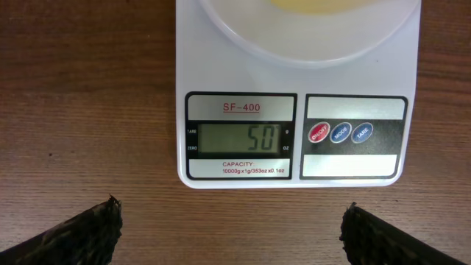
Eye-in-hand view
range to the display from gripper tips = 6.3 cm
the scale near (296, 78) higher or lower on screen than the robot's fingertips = Higher
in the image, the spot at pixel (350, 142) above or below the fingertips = Above
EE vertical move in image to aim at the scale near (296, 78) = Up
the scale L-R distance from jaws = Right by 3.8 cm
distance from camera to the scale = 14.6 cm
